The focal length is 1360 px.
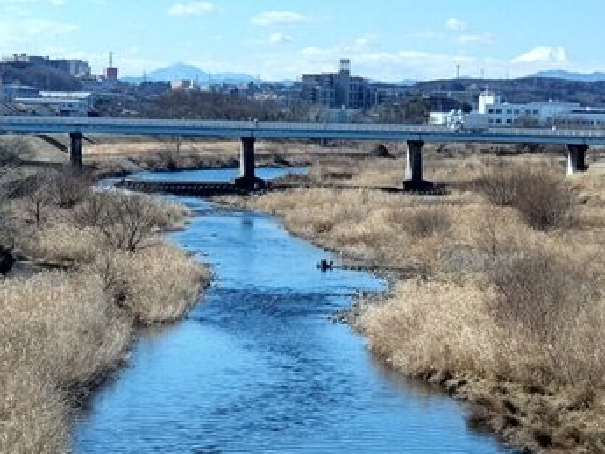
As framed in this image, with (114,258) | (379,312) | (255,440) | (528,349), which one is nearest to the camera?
(255,440)

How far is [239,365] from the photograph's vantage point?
85.5 ft

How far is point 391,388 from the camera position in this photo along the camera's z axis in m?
24.4

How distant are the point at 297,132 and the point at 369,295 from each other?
1612 inches

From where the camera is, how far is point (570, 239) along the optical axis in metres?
44.5

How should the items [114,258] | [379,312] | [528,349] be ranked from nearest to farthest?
1. [528,349]
2. [379,312]
3. [114,258]

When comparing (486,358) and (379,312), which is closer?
(486,358)

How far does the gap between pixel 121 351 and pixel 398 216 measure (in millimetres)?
26538

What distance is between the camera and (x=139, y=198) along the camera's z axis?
52023 millimetres

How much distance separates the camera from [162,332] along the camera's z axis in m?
29.6

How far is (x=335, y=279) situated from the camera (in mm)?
39218

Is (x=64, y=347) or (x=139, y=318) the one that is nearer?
(x=64, y=347)

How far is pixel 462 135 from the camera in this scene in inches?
3059

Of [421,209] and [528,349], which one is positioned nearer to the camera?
[528,349]

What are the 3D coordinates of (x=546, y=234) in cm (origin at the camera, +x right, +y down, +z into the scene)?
(822, 24, 4593)

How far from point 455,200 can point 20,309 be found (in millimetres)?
36239

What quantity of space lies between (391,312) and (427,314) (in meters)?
0.96

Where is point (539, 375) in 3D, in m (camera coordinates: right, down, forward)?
(4.08, 2.57, 23.35)

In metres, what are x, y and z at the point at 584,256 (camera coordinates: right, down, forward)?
(8.09, 0.86, 39.00)

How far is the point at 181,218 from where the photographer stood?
54.4m

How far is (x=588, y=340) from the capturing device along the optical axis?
23.1 m

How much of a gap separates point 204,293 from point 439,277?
612 centimetres

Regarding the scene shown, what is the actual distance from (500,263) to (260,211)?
103 feet
